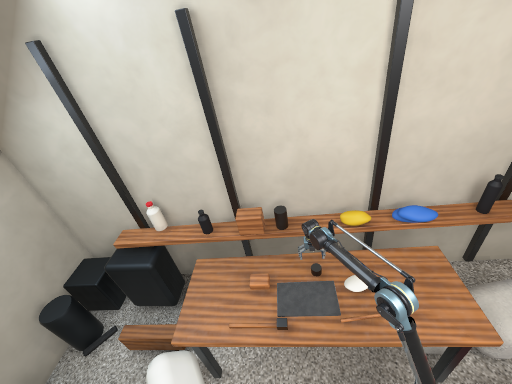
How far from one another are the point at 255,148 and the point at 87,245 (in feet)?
6.819

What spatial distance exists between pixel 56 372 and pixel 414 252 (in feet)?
9.916

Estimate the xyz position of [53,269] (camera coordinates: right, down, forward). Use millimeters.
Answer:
(-1816, 695, 2193)

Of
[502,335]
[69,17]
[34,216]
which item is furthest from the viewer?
[34,216]

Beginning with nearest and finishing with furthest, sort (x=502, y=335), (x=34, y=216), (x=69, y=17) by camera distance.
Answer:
(x=69, y=17), (x=502, y=335), (x=34, y=216)

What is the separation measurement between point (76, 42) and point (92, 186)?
42.57 inches

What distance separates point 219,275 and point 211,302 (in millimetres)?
199

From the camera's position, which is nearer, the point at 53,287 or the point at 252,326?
the point at 252,326

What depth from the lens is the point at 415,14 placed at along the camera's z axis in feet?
4.036

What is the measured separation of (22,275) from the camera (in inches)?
76.52

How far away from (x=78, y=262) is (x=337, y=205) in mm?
2554

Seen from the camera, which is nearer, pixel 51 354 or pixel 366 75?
pixel 366 75

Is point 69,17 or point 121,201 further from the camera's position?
point 121,201

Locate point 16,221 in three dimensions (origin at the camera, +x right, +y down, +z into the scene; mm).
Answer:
(-1898, 234, 1937)

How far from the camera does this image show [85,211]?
2216mm

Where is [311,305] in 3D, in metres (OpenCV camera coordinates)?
(0.326, 0.667, 1.436)

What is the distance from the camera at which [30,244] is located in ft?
6.638

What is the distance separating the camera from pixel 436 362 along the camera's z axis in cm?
172.7

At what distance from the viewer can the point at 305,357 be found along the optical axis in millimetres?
1881

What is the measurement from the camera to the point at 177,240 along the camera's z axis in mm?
2029

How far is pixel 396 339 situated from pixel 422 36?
1.572 metres

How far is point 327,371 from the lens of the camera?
1.788 m

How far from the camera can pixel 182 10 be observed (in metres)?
1.239
